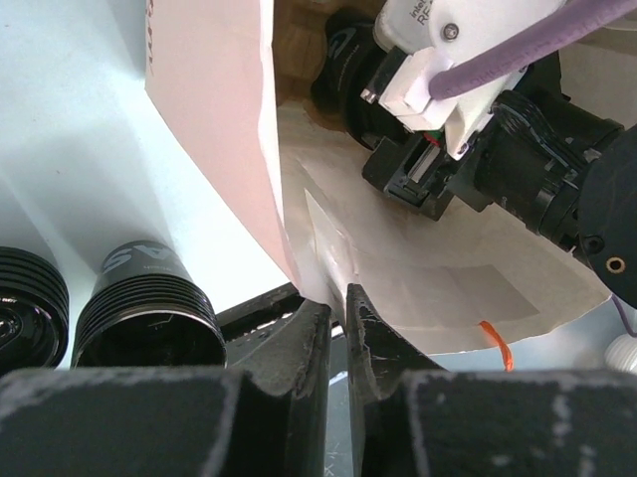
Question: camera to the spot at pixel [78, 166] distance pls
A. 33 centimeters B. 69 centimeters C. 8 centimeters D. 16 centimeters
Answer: A

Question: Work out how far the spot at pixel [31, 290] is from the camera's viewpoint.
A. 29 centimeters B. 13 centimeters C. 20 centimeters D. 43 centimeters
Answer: A

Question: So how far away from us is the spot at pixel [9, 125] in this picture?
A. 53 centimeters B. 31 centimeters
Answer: B

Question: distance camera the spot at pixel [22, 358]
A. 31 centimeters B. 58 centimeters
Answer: A

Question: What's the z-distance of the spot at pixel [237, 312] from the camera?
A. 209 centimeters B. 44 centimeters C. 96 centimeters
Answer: B

